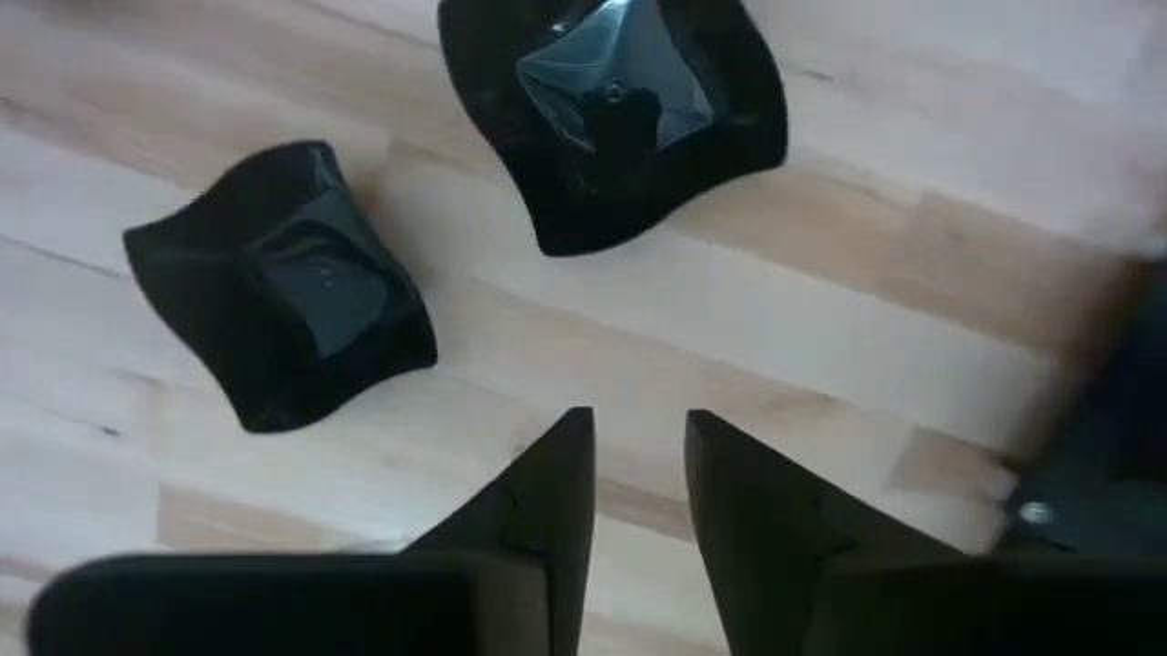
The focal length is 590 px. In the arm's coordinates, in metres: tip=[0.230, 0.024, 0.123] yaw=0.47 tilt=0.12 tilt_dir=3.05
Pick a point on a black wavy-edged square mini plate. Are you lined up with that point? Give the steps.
Black wavy-edged square mini plate: at (278, 288)
Going straight down, the gripper lands at: (647, 280)
Offset right in the picture: about -0.139 m
Offset up in the picture: about -0.001 m
Picture right, in the arm's axes = (cos(yaw), sin(yaw)) = (cos(0.47), sin(0.47)) = (0.892, 0.453)
Picture up, in the arm's axes = (-sin(yaw), cos(yaw)) = (-0.453, 0.892)
Move = offset right * picture right + offset up * picture up = -0.139 * (0.892, 0.453) + (-0.001) * (-0.453, 0.892) = (-0.124, -0.064) m
Goal = tip + move = (0.230, 0.024) + (-0.124, -0.064) = (0.106, -0.040) m
Length of the move = sqrt((-0.124)^2 + (-0.064)^2) = 0.140 m
Lined up (within 0.02 m)? 0.140 >= 0.02, so no
